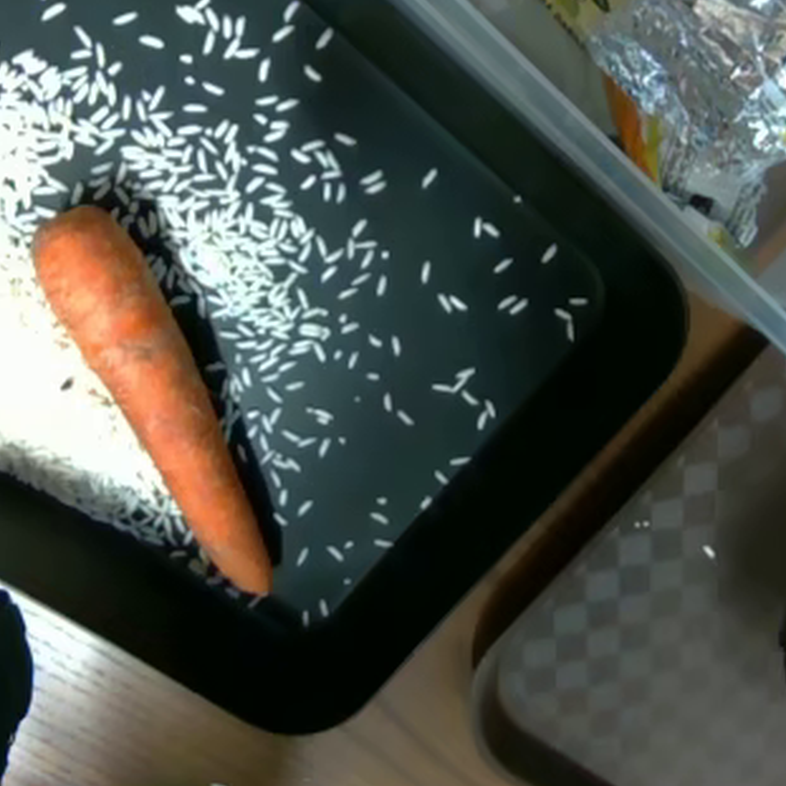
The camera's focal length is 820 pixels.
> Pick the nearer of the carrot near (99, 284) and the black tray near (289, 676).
The carrot.
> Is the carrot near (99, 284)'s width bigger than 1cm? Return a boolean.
True
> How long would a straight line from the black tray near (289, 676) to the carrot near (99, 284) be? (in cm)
14.7cm.
